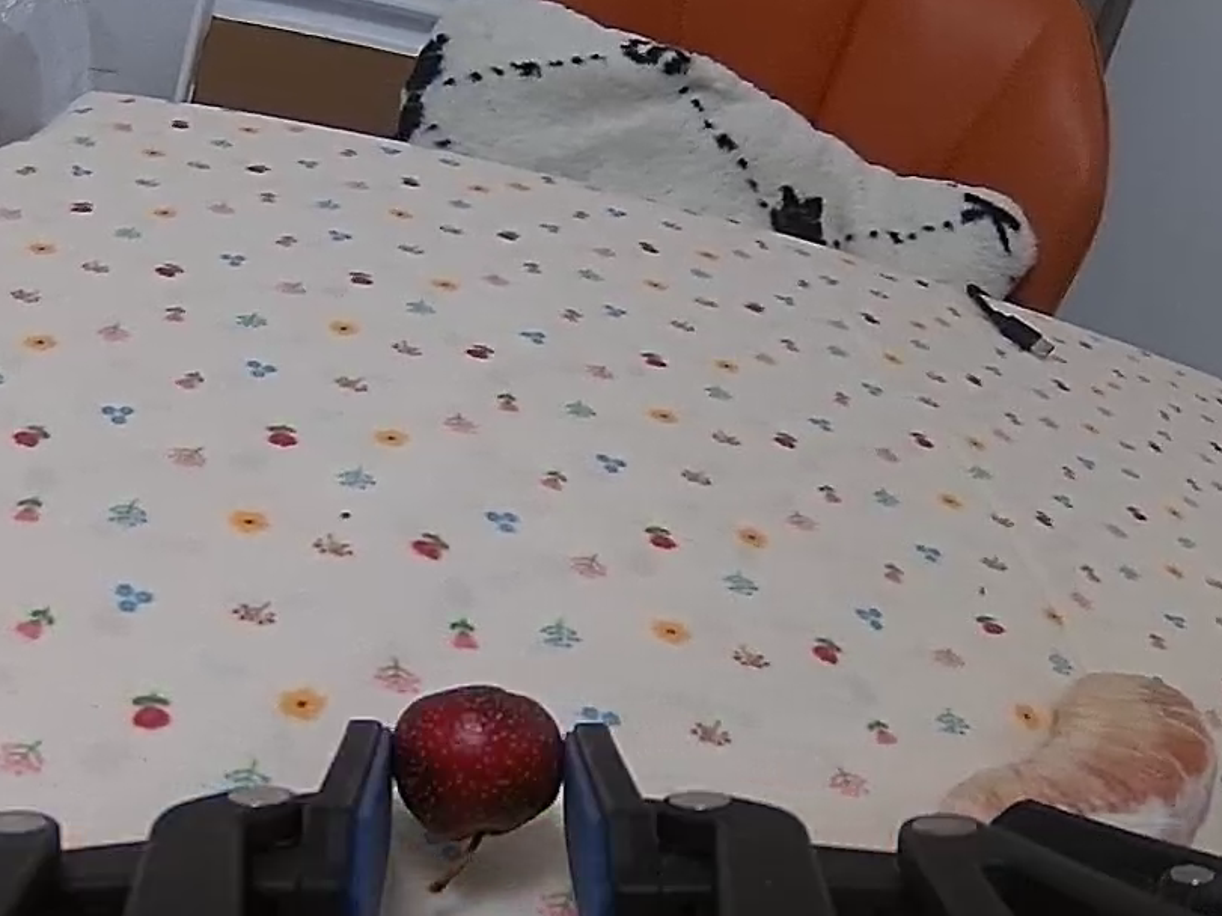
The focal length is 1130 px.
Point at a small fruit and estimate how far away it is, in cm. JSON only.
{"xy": [478, 751], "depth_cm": 14.4}
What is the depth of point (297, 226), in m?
0.336
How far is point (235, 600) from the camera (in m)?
0.203
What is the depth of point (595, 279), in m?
0.358
